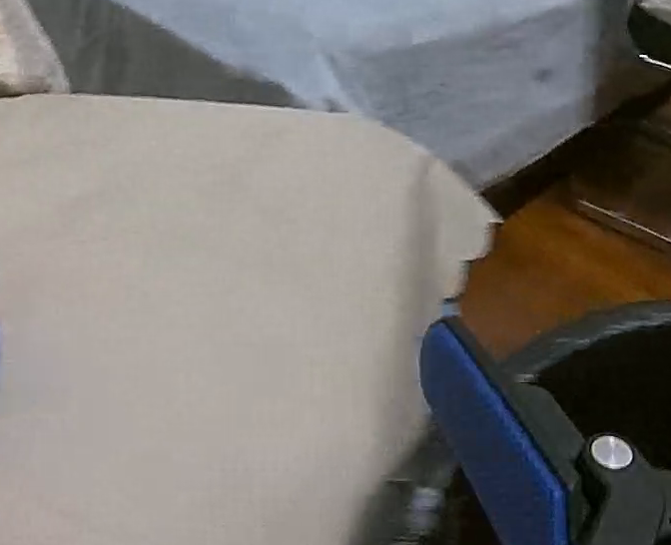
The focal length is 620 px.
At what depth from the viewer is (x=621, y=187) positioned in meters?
1.29

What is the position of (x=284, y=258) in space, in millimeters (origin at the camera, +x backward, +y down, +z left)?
(-339, -8, 28)

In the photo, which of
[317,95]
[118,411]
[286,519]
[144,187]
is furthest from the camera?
[317,95]

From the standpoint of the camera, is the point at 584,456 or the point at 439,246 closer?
the point at 584,456

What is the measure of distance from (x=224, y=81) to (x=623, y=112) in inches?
47.07

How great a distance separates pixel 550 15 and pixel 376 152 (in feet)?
2.40

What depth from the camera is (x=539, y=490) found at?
3.19 inches

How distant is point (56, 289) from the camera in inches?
11.98

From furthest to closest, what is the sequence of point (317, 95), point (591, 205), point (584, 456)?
point (591, 205) → point (317, 95) → point (584, 456)

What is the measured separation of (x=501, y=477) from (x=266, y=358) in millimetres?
204

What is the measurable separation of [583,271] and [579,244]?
0.259 ft

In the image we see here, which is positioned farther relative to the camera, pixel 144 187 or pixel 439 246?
pixel 439 246

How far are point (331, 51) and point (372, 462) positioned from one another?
54.6 centimetres

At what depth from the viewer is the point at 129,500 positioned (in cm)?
22.4

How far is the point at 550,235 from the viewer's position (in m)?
1.18

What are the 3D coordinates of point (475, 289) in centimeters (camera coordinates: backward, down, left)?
(-106.7, 3.6, -24.9)

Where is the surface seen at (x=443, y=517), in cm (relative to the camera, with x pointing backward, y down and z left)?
(-21.6, 9.2, -4.4)

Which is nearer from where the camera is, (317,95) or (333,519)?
(333,519)

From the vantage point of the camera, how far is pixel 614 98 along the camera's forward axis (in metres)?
1.25

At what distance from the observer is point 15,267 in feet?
1.03

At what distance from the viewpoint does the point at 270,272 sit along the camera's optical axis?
32.9 cm

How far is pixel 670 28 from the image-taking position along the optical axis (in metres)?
0.92

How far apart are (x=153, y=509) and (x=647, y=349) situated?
0.802 ft
